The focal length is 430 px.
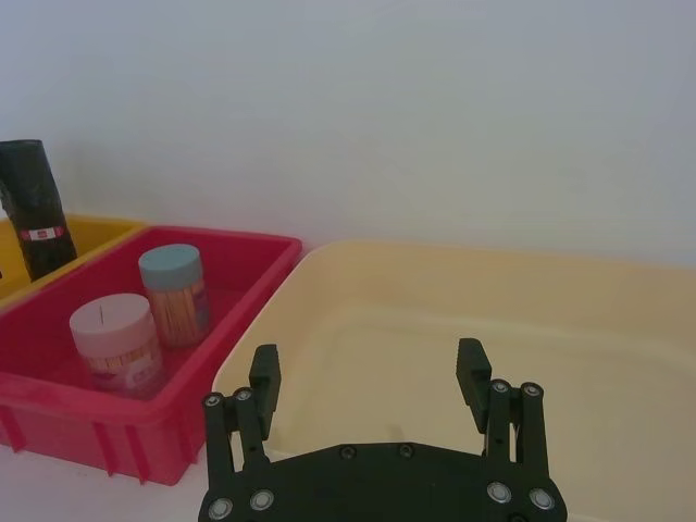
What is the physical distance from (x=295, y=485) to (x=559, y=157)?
324mm

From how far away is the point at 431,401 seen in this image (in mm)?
314

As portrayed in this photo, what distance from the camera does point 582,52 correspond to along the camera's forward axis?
12.00 inches

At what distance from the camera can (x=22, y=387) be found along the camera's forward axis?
237 millimetres

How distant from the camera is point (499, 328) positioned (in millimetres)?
380

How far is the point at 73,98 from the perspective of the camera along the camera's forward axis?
0.429 m

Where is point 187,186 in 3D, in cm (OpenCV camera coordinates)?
(-16.9, -7.8, 44.4)

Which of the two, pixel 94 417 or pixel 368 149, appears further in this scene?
pixel 368 149

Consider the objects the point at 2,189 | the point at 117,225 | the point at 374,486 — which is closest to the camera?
the point at 374,486

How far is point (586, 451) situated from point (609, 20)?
291mm

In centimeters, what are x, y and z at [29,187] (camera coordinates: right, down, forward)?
(-29.6, -6.8, 39.1)

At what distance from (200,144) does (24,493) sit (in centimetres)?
30.9

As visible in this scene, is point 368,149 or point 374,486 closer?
point 374,486

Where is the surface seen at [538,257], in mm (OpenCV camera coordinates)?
(158, -3, 356)

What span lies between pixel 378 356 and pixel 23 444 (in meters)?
0.255

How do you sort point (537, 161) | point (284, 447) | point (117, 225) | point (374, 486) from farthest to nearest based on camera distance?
point (117, 225) → point (537, 161) → point (284, 447) → point (374, 486)

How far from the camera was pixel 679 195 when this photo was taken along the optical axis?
0.322 meters

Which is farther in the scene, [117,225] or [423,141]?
[117,225]

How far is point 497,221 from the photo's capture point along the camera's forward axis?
372 mm

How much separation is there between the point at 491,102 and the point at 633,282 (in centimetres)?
18.3

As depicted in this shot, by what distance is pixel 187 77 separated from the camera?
39.7 centimetres

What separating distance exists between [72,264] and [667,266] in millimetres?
491

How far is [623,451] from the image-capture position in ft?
0.876
